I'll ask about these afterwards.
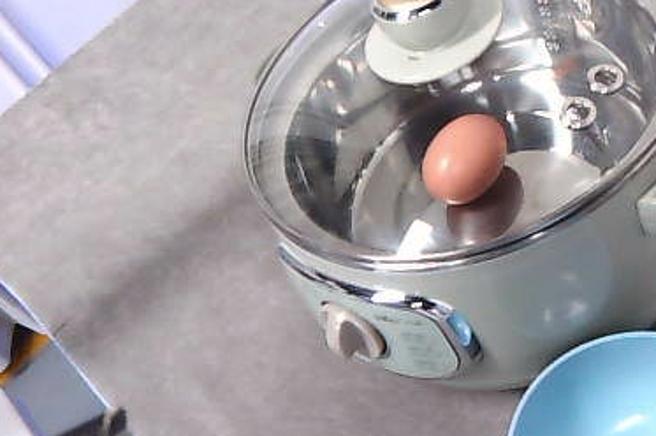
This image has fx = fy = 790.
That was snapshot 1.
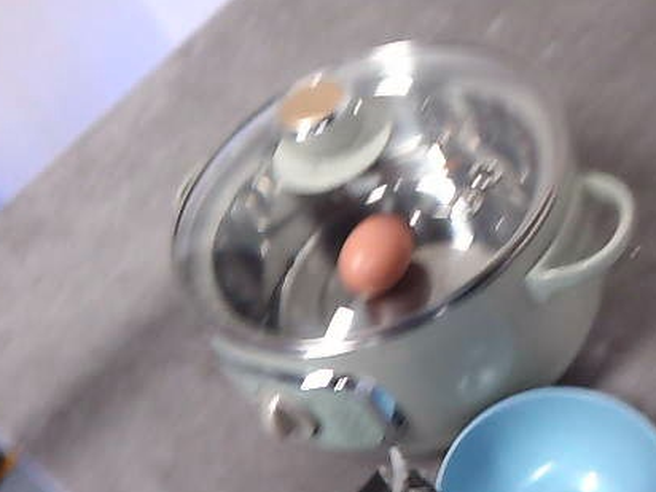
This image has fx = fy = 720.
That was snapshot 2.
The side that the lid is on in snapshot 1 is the right.
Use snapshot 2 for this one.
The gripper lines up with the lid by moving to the right.
